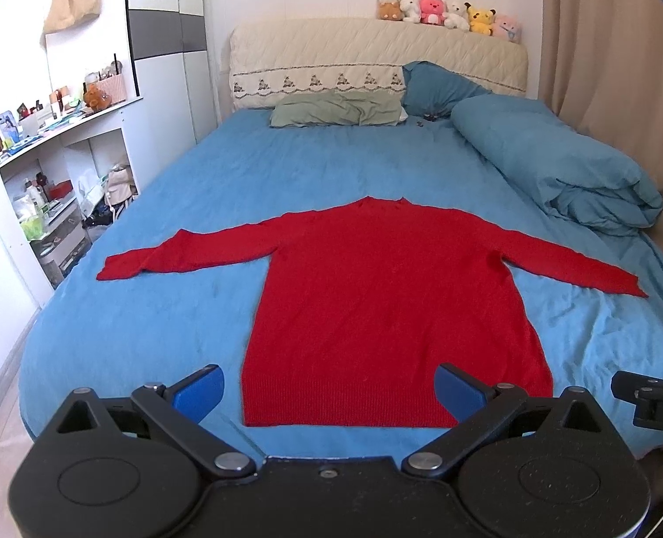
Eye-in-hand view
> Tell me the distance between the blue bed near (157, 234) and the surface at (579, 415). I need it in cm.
82.4 cm.
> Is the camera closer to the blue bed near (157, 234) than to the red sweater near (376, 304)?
No.
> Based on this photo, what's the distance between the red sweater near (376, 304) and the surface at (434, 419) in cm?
20.6 cm.
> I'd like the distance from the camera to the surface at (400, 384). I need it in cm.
38.5 cm.
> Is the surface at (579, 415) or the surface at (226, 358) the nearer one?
The surface at (579, 415).
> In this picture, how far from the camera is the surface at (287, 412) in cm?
36.1 cm.
